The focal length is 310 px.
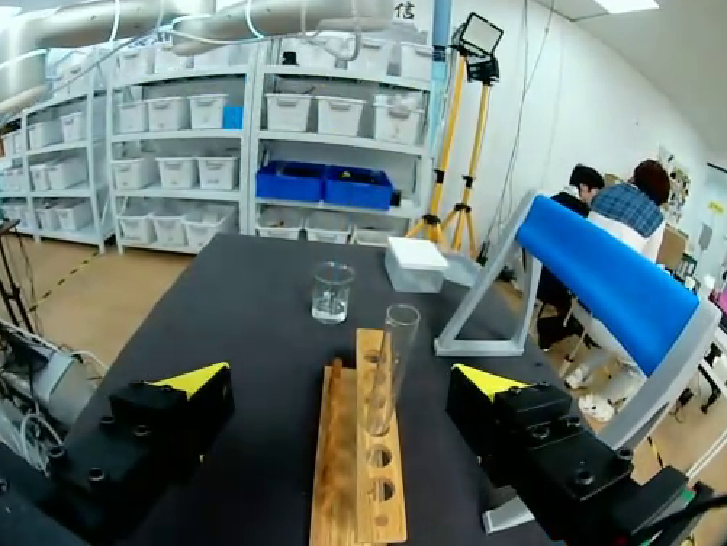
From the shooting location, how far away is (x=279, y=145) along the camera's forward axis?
7.193 ft

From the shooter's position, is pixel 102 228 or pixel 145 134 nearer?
pixel 145 134

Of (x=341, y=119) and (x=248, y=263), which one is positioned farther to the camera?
(x=341, y=119)

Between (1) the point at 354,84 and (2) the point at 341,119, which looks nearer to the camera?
(2) the point at 341,119

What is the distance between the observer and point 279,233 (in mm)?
1972

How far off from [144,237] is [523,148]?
3196 millimetres

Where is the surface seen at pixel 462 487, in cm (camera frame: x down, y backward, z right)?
(23.1, -25.9, 11.0)

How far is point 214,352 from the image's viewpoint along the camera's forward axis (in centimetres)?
38.8

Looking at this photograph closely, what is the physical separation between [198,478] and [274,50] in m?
2.328

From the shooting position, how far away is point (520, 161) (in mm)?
2333

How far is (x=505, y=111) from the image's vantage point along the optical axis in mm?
2112

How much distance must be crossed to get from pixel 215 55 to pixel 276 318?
1916mm

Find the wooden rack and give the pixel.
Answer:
[351, 503]

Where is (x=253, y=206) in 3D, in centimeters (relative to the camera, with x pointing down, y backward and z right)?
(-43.1, -188.2, -71.8)

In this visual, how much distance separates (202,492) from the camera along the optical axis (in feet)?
0.691

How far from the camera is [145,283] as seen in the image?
1.670 m

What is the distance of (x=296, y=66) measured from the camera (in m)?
1.571

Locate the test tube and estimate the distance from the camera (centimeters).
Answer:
(388, 359), 19.2 centimeters

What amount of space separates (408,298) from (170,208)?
2.219 metres
